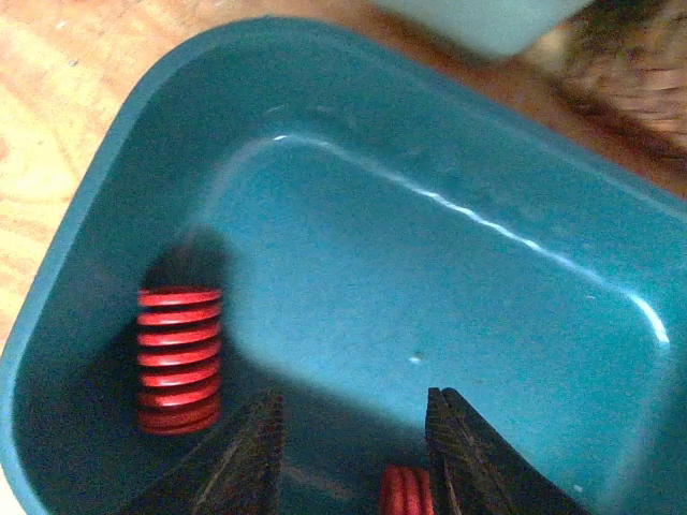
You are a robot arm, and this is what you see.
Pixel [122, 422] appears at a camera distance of 15.0 cm.
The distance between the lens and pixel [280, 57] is 12.2 cm.
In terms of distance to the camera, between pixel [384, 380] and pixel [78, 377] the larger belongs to pixel [384, 380].
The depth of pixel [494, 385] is 18.4 cm.
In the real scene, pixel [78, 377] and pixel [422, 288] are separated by 13.1 cm, point to point.
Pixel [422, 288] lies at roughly 18.1 cm from the camera.
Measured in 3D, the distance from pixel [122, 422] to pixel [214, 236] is 7.7 cm.
